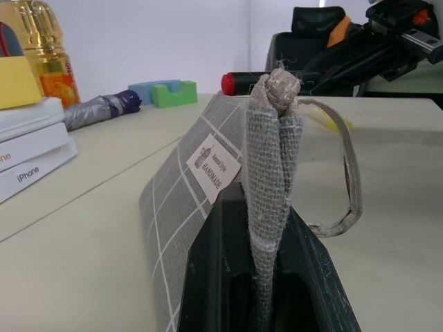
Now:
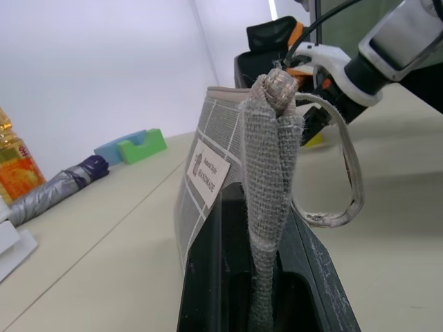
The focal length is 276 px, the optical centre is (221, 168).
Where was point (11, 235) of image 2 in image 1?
[62, 136]
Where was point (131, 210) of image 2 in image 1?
[167, 145]
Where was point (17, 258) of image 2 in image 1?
[62, 158]
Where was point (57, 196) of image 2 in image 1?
[92, 118]
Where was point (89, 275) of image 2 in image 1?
[133, 184]
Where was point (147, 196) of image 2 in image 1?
[181, 137]
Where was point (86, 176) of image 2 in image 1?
[119, 107]
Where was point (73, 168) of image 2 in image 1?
[109, 96]
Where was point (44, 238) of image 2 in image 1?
[82, 149]
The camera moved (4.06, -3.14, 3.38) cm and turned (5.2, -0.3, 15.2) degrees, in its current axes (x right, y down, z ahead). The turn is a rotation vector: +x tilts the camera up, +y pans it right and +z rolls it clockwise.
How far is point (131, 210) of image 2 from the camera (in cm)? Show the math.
Same point in image 1: (167, 145)
Lens distortion: small
With the camera's turn undone = (167, 145) rotated by (-5.2, 0.3, -15.2) degrees = (168, 185)
Disparity in x = 168 - 131 = 37 px
Pixels from centre = 168 - 221 = -53 px
Depth = (focal length * move right - pixels from centre * move ahead) / disparity = (276 * 4.06 - (-53) * 3.38) / 37 = (1120.56 - (-179.14)) / 37 = 1299.7 / 37 = 35.1 cm
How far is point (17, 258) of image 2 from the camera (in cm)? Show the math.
Same point in image 1: (62, 158)
Lens distortion: small
With the camera's turn undone = (62, 158) rotated by (-5.2, 0.3, -15.2) degrees = (69, 225)
Disparity in x = 69 - 17 = 52 px
Pixels from centre = 69 - 221 = -152 px
Depth = (focal length * move right - pixels from centre * move ahead) / disparity = (276 * 4.06 - (-152) * 3.38) / 52 = (1120.56 - (-513.76)) / 52 = 1634.32 / 52 = 31.4 cm
